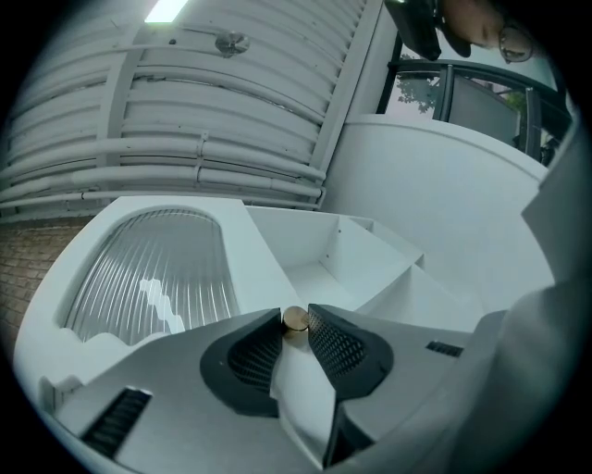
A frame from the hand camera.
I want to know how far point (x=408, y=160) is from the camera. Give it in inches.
29.8 inches or so.
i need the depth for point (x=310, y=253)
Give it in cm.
It's 58.4 centimeters away.
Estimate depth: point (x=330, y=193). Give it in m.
1.373 meters, roughly.
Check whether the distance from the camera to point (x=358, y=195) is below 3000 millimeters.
yep
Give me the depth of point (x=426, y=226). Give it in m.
The depth is 0.703 meters.
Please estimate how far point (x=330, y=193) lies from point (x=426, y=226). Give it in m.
~0.908 meters
